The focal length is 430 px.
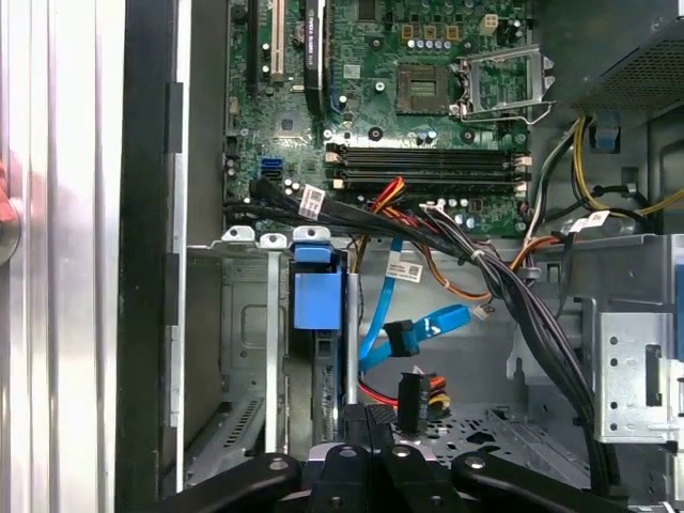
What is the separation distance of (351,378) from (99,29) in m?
0.363

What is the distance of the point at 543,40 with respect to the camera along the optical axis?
1.097 feet

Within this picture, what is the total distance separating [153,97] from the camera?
183 mm

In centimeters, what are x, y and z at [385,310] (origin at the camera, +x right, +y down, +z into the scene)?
(3.2, 3.4, 29.8)

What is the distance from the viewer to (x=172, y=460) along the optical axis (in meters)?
0.188

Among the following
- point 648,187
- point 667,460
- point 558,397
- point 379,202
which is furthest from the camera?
point 648,187

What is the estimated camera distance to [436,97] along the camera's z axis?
0.343 meters

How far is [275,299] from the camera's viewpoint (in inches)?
7.91

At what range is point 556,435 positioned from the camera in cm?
30.1

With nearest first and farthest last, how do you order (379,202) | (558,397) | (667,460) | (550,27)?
(667,460) < (379,202) < (558,397) < (550,27)

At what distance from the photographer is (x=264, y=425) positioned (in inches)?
11.18

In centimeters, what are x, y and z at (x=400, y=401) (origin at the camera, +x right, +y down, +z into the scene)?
(2.6, 6.1, 18.4)

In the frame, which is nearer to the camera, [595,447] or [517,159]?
[595,447]

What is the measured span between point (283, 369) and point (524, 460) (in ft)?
0.584

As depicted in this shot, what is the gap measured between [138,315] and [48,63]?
30.7cm

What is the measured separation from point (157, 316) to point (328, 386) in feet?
0.277

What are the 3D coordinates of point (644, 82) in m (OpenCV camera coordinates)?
(0.199, -0.116, 0.273)

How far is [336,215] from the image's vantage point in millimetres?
269

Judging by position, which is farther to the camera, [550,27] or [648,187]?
[648,187]

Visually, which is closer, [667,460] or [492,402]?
[667,460]

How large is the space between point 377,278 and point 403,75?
16.7 cm

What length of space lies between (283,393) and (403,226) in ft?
0.431

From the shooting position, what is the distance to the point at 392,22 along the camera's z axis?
1.111ft
